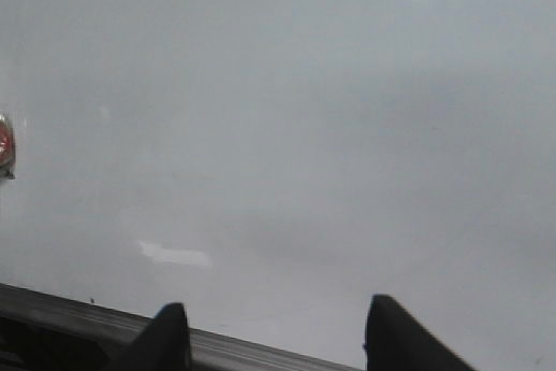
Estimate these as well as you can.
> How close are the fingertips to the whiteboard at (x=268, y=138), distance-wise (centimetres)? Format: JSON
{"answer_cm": 19.8}
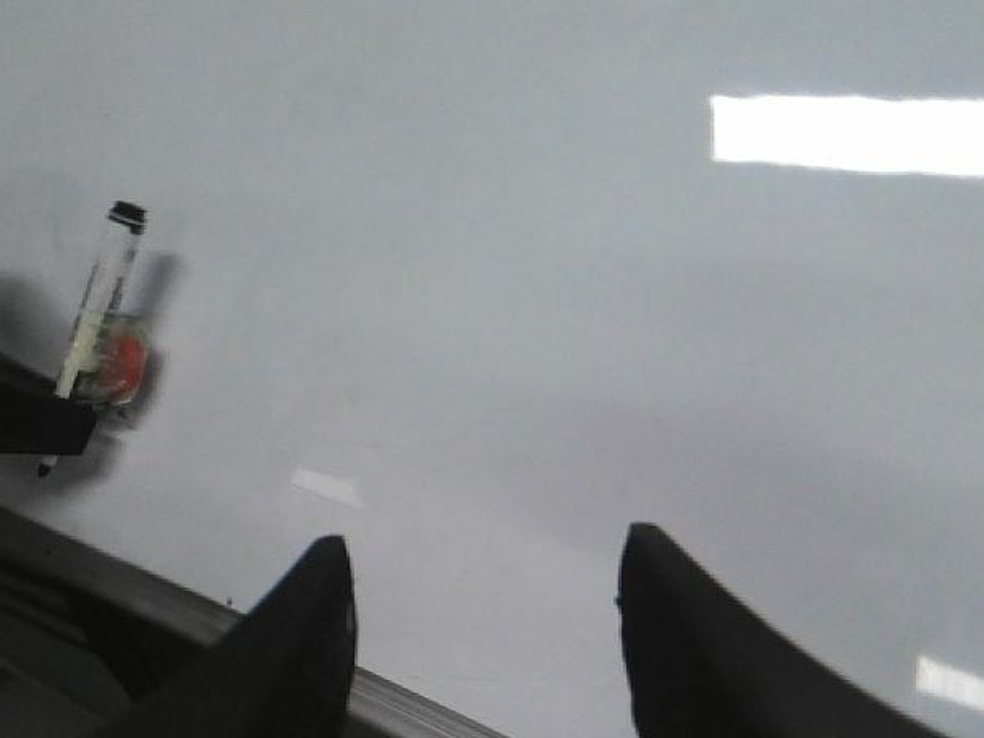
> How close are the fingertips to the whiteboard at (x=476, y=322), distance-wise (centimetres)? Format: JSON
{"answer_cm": 22.6}
